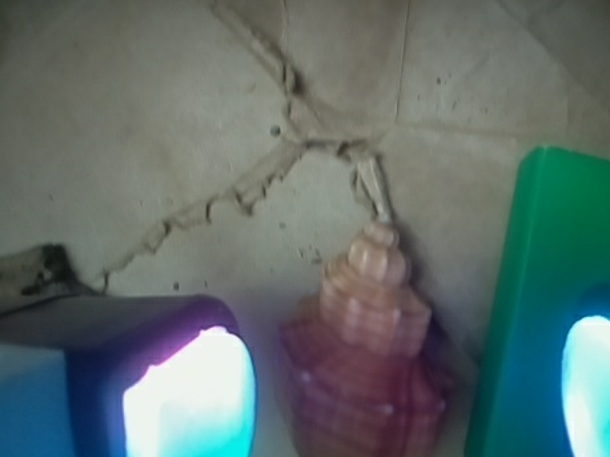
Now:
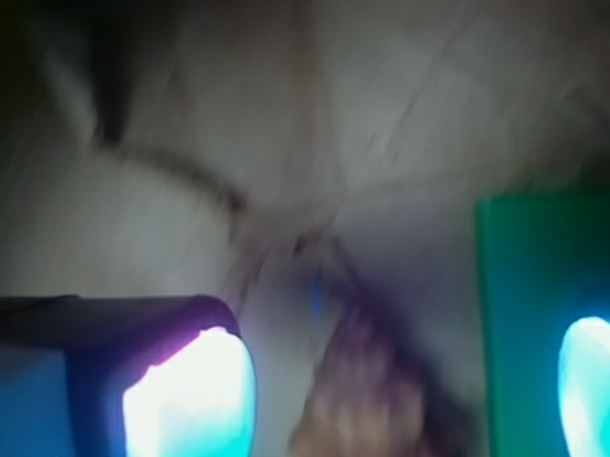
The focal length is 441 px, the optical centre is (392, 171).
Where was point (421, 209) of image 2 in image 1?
[466, 155]
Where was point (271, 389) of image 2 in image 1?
[261, 286]
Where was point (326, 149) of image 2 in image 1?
[396, 73]
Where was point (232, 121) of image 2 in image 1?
[319, 18]
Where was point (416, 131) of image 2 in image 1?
[482, 83]
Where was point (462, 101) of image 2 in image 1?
[532, 72]
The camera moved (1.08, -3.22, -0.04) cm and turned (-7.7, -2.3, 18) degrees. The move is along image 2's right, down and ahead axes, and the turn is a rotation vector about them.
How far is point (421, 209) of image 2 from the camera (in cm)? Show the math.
Same point in image 1: (466, 155)
Lens distortion: small
Without the rotation = (466, 155) rotated by (7.7, 2.3, -18) degrees = (467, 70)
Disparity in y = 70 - 209 = -139 px
Pixels from centre = 70 - 171 = -101 px
Depth = (focal length * move down - pixels from centre * move ahead) / disparity = (441 * (-3.22) - (-101) * (-0.04)) / (-139) = (-1420.02 - 4.04) / (-139) = -1424.06 / (-139) = 10.2 cm
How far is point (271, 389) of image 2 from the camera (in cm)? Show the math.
Same point in image 1: (261, 286)
Lens distortion: small
Without the rotation = (261, 286) rotated by (7.7, 2.3, -18) degrees = (315, 255)
Disparity in y = 255 - 389 = -134 px
Pixels from centre = 255 - 171 = 84 px
Depth = (focal length * move down - pixels from centre * move ahead) / disparity = (441 * (-3.22) - 84 * (-0.04)) / (-134) = (-1420.02 - (-3.36)) / (-134) = -1416.66 / (-134) = 10.6 cm
